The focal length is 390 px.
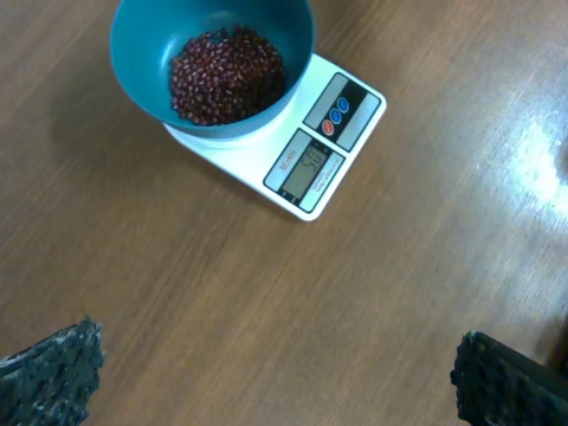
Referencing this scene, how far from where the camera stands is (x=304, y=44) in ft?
1.095

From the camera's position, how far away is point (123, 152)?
403mm

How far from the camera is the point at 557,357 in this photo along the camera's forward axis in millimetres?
350

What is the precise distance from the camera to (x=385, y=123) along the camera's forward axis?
15.87 inches

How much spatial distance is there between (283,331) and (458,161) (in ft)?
0.806

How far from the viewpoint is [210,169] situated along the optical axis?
1.299 feet

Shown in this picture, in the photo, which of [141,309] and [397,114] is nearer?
[141,309]

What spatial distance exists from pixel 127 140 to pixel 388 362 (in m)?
0.343

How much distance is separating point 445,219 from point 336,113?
0.152 metres

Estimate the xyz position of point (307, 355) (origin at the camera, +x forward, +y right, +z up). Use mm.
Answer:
(355, 21, -132)

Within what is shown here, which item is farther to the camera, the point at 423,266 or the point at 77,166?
the point at 77,166

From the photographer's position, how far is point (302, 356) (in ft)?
1.163

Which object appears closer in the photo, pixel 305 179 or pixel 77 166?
pixel 305 179

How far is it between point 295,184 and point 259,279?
0.323 ft

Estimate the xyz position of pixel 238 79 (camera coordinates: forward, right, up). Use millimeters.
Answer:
(367, -43, 127)

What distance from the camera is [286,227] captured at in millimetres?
381

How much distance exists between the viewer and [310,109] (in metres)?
0.384
